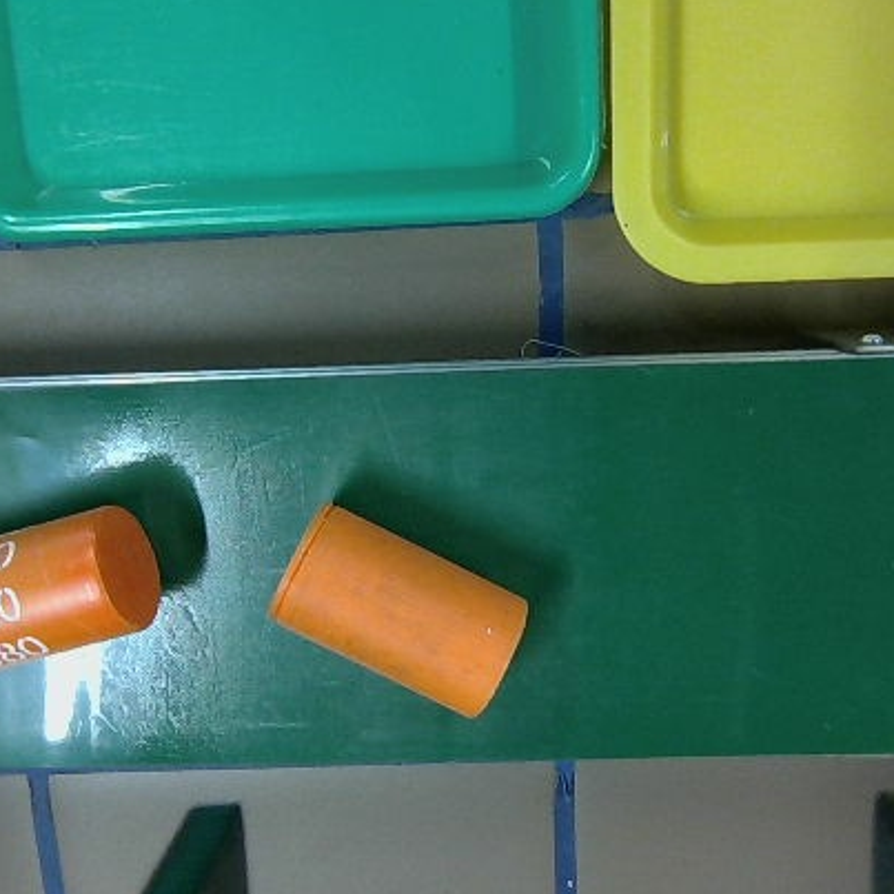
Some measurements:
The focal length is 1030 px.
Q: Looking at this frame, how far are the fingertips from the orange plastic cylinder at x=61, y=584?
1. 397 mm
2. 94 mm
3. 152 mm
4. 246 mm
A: 4. 246 mm
